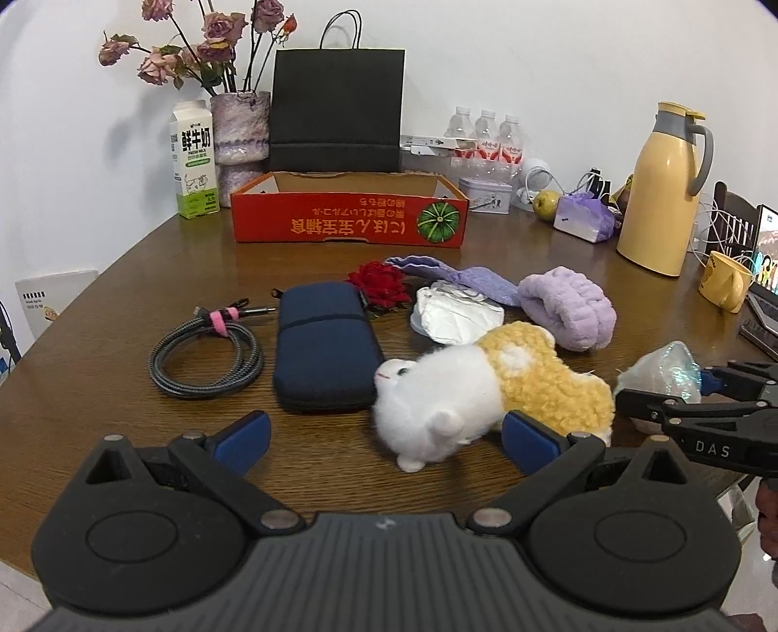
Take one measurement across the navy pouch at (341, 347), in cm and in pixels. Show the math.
Physical size ~ 7.0 cm
Opposite edges: (276, 347), (380, 347)
Apparent size = 380 - 276 = 104 px
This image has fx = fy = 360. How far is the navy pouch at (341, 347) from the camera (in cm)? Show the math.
Depth = focal length * physical size / apparent size = 360 * 7.0 / 104 = 24.2 cm
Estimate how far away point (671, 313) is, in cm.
37.6
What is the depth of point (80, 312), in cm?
30.1
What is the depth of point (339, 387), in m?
0.21
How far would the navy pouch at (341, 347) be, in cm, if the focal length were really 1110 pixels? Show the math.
Depth = focal length * physical size / apparent size = 1110 * 7.0 / 104 = 74.7 cm
